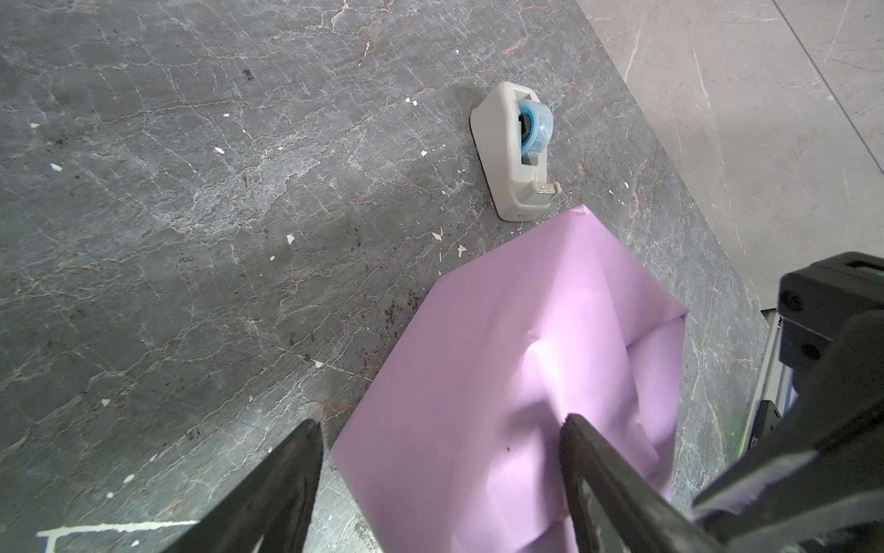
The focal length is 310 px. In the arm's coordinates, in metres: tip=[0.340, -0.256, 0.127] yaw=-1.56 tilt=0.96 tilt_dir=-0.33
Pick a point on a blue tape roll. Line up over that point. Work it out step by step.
Blue tape roll: at (535, 112)
Going straight down, the gripper lands at: (438, 440)
Gap right in the image ~ 0.120 m
Gap up in the image ~ 0.235 m
Image right, in the arm's axes = (cos(yaw), sin(yaw)) = (cos(-1.56), sin(-1.56)) = (0.011, -1.000)
Image up, in the arm's axes = (-sin(yaw), cos(yaw)) = (1.000, 0.011)
Move = gap right * image right + gap up * image up = 0.120 * (0.011, -1.000) + 0.235 * (1.000, 0.011) = (0.236, -0.117) m
Goal = tip + move = (0.340, -0.256) + (0.236, -0.117) = (0.576, -0.373) m
Distance to move = sqrt(0.236**2 + (-0.117)**2) = 0.263 m
Lined up before the move (within 0.02 m)? 0.263 >= 0.02, so no
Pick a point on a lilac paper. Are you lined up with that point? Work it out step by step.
Lilac paper: at (544, 332)
Going straight down, the gripper lands at: (438, 440)
Gap right in the image ~ 0.027 m
Gap up in the image ~ 0.030 m
Image right, in the arm's axes = (cos(yaw), sin(yaw)) = (cos(-1.56), sin(-1.56)) = (0.011, -1.000)
Image up, in the arm's axes = (-sin(yaw), cos(yaw)) = (1.000, 0.011)
Move = gap right * image right + gap up * image up = 0.027 * (0.011, -1.000) + 0.030 * (1.000, 0.011) = (0.030, -0.027) m
Goal = tip + move = (0.340, -0.256) + (0.030, -0.027) = (0.370, -0.283) m
Distance to move = sqrt(0.030**2 + (-0.027)**2) = 0.040 m
Lined up (within 0.02 m)? 0.040 >= 0.02, so no
